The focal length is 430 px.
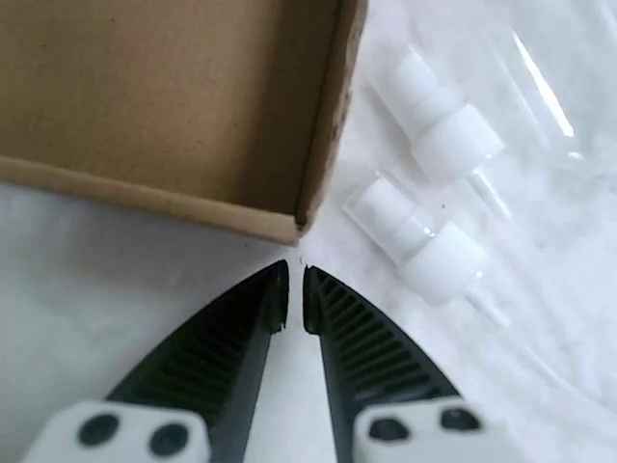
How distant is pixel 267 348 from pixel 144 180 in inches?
2.88

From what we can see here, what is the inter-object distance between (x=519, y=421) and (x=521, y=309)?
1.63 inches

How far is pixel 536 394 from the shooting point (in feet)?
0.536

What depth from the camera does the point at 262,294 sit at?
12.3cm

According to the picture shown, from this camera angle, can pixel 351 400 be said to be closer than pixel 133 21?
Yes

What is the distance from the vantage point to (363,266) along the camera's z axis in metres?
0.163

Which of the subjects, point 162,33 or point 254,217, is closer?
point 254,217

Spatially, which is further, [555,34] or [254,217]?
[555,34]

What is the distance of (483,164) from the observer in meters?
0.165

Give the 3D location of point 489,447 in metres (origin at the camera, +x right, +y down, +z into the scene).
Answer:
(0.028, 0.035, 0.071)

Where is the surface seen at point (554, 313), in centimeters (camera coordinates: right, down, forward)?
(9.1, 3.1, 16.7)

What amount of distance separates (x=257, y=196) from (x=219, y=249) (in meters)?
0.024

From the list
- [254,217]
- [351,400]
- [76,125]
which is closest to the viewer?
[351,400]

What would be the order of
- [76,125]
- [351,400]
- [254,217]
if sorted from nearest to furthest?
[351,400]
[254,217]
[76,125]

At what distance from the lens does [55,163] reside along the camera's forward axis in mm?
146

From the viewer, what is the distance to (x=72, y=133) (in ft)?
0.481

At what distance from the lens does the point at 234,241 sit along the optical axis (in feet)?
0.524

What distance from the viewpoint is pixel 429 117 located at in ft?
0.492

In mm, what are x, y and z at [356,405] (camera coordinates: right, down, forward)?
(8, 33, 84)

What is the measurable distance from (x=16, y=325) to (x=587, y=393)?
0.209m

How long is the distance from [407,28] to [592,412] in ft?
0.526

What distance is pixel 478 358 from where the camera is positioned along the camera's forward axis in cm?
16.4

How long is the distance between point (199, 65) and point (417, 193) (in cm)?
9.0
